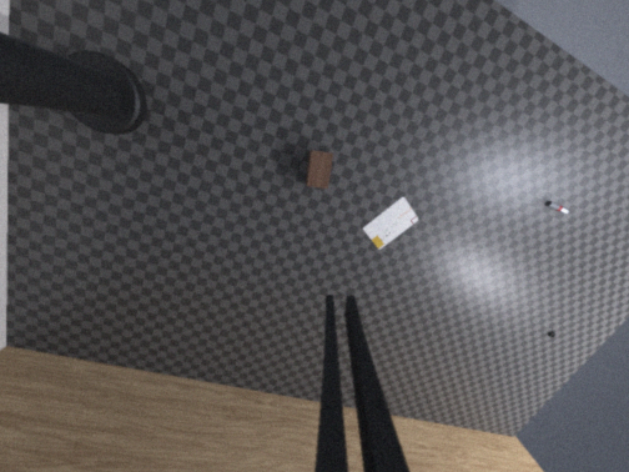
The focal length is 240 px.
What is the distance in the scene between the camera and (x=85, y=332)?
0.419 m

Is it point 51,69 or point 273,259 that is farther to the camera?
point 273,259

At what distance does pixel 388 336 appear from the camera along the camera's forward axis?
0.502 meters

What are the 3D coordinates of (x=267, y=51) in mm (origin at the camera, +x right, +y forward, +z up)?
(-62, 309, 241)

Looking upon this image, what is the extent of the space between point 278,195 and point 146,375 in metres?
0.439

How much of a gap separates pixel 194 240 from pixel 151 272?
0.095m

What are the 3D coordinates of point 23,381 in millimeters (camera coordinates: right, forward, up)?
(-472, 378, -235)

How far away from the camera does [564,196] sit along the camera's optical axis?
1.421ft

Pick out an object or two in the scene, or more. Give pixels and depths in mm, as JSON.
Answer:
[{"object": "battery", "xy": [555, 206], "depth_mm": 426}, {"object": "card", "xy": [391, 222], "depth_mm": 412}, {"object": "block", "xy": [318, 169], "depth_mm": 338}]

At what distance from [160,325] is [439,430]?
715mm

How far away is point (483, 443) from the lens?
2.050 feet

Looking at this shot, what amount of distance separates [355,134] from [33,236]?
0.511m

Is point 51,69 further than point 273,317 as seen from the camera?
No

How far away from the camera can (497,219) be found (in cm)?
43.4

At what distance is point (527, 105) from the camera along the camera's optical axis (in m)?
0.370

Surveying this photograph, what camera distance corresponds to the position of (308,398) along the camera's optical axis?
541 mm

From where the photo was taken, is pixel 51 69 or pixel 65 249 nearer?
pixel 51 69

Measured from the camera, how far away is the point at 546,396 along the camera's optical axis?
2.093 feet
